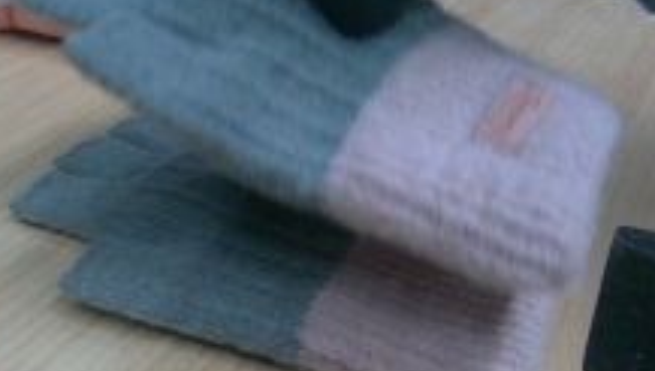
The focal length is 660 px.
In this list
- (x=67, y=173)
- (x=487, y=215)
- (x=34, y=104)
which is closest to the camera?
(x=487, y=215)

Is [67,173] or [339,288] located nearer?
[339,288]

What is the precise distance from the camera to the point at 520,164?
143mm

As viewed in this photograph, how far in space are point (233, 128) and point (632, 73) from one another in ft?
0.881

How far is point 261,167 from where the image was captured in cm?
13.8

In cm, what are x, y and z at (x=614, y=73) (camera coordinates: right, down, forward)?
(13.5, -5.3, 34.6)

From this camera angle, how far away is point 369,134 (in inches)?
5.67

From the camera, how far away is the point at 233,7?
0.516ft

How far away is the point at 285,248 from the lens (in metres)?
0.179

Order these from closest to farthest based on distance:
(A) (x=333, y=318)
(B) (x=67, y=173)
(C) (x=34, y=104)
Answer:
1. (A) (x=333, y=318)
2. (B) (x=67, y=173)
3. (C) (x=34, y=104)

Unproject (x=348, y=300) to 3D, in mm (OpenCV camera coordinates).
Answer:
(5, 28, 164)

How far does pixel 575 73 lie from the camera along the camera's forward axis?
0.341 meters

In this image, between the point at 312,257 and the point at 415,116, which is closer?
the point at 415,116

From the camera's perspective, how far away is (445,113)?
0.150 meters

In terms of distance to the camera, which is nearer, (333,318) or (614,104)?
(333,318)

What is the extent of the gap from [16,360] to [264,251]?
0.070 metres

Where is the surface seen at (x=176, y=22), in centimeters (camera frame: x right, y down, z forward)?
(-3.6, -3.9, 15.5)

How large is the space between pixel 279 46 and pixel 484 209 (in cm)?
5.9

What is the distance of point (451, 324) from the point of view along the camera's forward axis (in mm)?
159

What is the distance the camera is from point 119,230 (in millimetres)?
182

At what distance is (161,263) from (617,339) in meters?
0.112

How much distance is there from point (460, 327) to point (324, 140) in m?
0.056

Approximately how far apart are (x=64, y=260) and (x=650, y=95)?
0.899 ft
